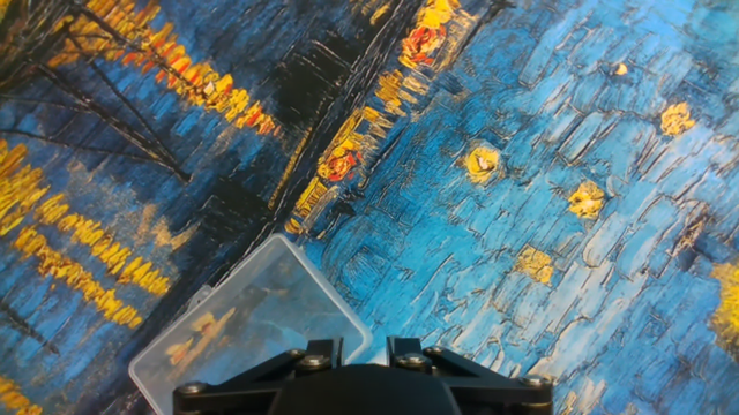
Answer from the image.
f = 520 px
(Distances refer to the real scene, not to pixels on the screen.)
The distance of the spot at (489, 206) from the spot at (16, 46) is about 35.2 cm.
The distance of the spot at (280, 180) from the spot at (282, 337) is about 10.4 cm.
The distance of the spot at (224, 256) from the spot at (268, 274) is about 3.2 cm.
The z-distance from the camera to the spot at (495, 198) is 34.4 cm.
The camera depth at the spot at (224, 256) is 34.8 cm.
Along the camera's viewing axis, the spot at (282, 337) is 33.9 cm out.
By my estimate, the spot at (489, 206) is 34.3 cm from the camera.
